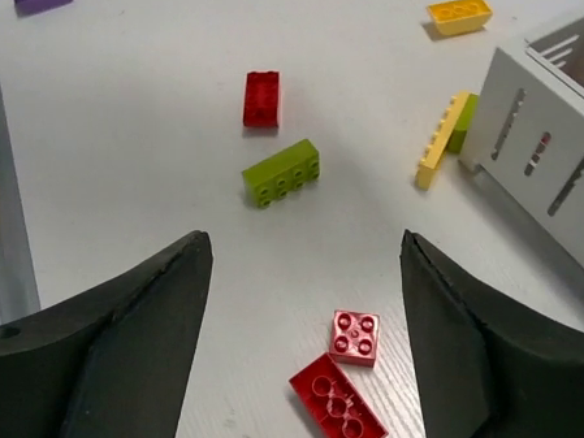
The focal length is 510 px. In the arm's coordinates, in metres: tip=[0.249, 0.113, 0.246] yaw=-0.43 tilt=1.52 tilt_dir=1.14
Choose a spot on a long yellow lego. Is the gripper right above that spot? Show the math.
Long yellow lego: pixel (428, 164)
Spot straight below the gripper: (316, 414)
Offset right in the picture ≈ 0.088 m
Offset up in the picture ≈ 0.188 m
Picture right, in the arm's axes = (cos(yaw), sin(yaw)) = (cos(-0.43), sin(-0.43)) = (0.909, -0.417)
Picture up, in the arm's axes = (-sin(yaw), cos(yaw)) = (0.417, 0.909)
Move = offset right · picture right + offset up · picture up = 0.088 · (0.909, -0.417) + 0.188 · (0.417, 0.909) = (0.158, 0.134) m
New position = tip + move = (0.249, 0.113) + (0.158, 0.134) = (0.407, 0.247) m
Distance to move = √(0.158² + 0.134²) = 0.207 m
Lined up (within 0.02 m)? 0.207 ≥ 0.02, so no
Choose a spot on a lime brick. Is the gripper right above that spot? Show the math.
Lime brick: pixel (278, 174)
Spot straight below the gripper: (316, 414)
Offset right in the picture ≈ -0.035 m
Offset up in the picture ≈ 0.179 m
Picture right, in the arm's axes = (cos(yaw), sin(yaw)) = (cos(-0.43), sin(-0.43)) = (0.909, -0.417)
Picture up, in the arm's axes = (-sin(yaw), cos(yaw)) = (0.417, 0.909)
Move = offset right · picture right + offset up · picture up = -0.035 · (0.909, -0.417) + 0.179 · (0.417, 0.909) = (0.043, 0.177) m
New position = tip + move = (0.249, 0.113) + (0.043, 0.177) = (0.292, 0.290) m
Distance to move = √(0.043² + 0.177²) = 0.182 m
Lined up (within 0.02 m)? 0.182 ≥ 0.02, so no
